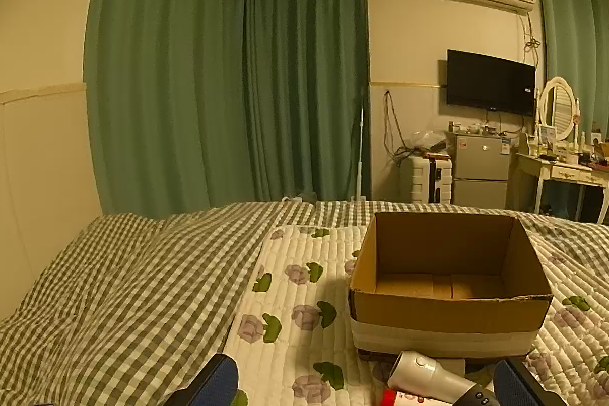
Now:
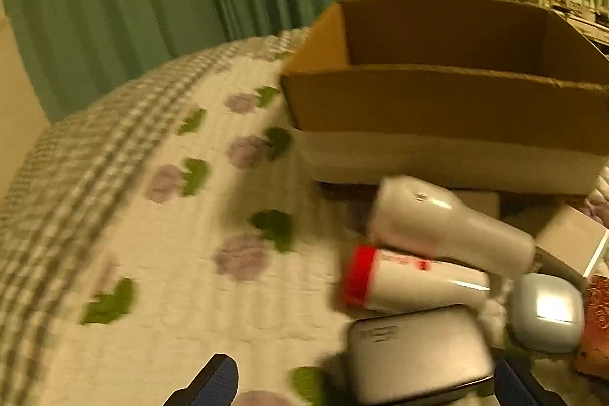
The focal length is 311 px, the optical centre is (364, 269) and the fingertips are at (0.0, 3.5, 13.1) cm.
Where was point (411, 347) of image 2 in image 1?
out of view
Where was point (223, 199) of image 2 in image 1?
[293, 349]
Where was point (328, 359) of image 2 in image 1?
out of view
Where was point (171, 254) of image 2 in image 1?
[262, 380]
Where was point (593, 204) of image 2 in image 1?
[531, 358]
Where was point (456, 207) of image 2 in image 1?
[438, 370]
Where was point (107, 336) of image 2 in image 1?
out of view
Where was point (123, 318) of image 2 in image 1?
out of view
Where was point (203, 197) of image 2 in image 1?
[278, 345]
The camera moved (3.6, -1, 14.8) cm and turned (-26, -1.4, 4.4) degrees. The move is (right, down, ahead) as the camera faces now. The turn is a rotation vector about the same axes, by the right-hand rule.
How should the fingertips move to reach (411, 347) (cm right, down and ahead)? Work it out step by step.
Same point in image 1: out of view, so can't triangulate
Depth ≈ 13.2 cm
Right of the camera = (x − centre x) × depth / focal length = (411 − 364) × 13.2 / 311 = 2.0 cm
Down from the camera = (y − centre y) × depth / focal length = (347 − 269) × 13.2 / 311 = 3.3 cm
Offset = (right, down, depth) − fingertips = (2.0, 3.3, 13.2) − (0.0, 3.5, 13.1) = (2.0, -0.2, 0.1) cm
Between the fingers? maybe
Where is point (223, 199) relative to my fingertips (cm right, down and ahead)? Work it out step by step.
Same point in image 1: (293, 349)
Lens distortion: too large to triangulate
Depth ≈ 22.4 cm
Right of the camera ≈ -11.1 cm
Down from the camera ≈ -5.5 cm
Offset = (right, down, depth) − fingertips = (-11.1, -5.5, 22.4) − (0.0, 3.5, 13.1) = (-11.1, -9.0, 9.3) cm
Between the fingers? no
